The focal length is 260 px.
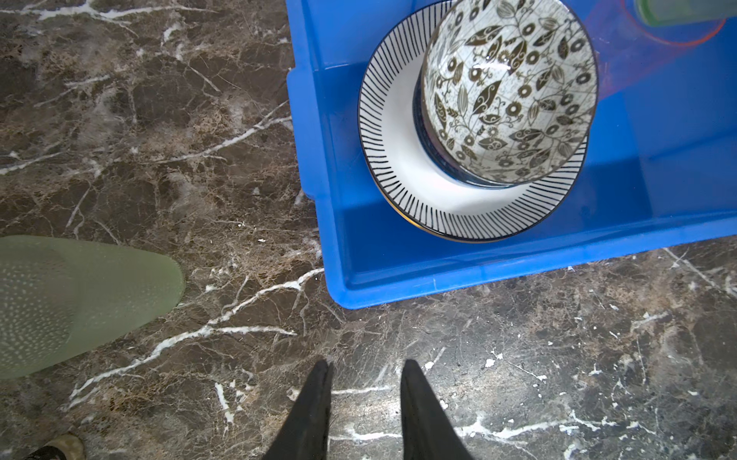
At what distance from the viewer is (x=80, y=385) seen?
0.258 metres

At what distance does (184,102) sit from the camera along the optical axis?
0.285 metres

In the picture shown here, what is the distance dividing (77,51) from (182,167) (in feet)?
0.571

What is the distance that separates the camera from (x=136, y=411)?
258 millimetres

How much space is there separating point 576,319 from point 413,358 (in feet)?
0.589

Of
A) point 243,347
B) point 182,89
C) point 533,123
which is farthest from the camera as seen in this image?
point 182,89

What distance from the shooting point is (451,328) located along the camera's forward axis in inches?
10.70

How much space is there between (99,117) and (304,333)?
0.313m

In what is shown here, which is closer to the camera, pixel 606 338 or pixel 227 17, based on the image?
pixel 606 338

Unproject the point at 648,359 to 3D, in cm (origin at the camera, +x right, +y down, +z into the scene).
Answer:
(30.1, 12.8, 27.4)

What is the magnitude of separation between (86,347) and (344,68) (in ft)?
1.033

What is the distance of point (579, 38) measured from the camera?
168 millimetres

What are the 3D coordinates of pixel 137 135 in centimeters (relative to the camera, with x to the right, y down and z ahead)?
(-24.8, -9.7, 28.1)

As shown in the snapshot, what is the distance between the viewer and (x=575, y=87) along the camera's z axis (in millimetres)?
176

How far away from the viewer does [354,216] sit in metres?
0.274

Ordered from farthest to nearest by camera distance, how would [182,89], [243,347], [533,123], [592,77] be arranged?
[182,89], [243,347], [533,123], [592,77]

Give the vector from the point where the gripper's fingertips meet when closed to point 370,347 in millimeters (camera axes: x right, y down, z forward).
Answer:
(7, 63, 174)

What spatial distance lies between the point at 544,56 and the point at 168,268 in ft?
1.180

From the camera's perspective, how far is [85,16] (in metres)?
0.291

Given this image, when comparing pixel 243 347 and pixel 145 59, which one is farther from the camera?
pixel 145 59

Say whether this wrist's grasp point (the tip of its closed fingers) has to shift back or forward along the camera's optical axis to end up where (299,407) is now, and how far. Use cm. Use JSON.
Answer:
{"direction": "back", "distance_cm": 2.3}

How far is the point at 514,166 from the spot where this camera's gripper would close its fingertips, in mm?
176

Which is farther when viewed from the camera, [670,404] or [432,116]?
[670,404]

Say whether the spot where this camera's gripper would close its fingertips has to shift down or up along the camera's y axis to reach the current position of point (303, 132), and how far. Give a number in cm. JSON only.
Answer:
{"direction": "up", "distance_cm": 11.6}

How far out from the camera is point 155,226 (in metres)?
0.273

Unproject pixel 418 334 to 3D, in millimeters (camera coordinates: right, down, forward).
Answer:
(56, 101, 271)

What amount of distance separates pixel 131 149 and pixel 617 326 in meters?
0.552
